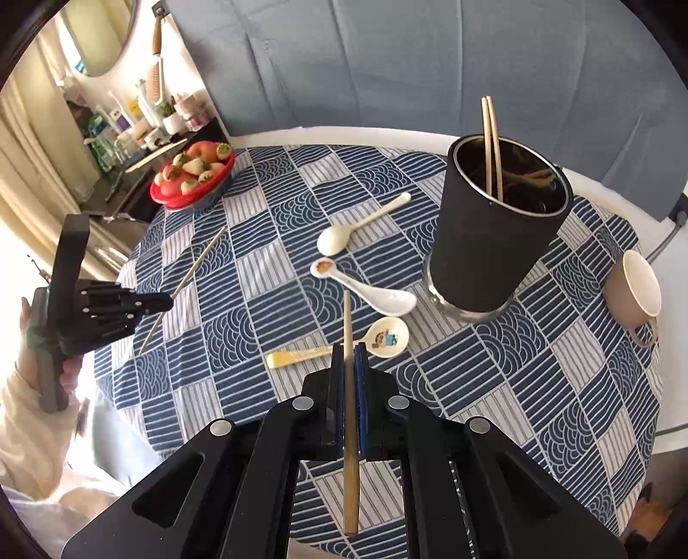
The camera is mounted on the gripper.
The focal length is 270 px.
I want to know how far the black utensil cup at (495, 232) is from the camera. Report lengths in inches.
It's roughly 6.2 in from the lens.

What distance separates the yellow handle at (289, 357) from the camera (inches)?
10.6 in or so.

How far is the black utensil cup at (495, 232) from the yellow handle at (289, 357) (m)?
Somewhere around 0.226 m.

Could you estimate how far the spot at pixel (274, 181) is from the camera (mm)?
439 mm from the camera.

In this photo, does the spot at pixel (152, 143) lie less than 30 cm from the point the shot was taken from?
No

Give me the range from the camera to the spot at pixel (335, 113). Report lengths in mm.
Depth: 469 mm.

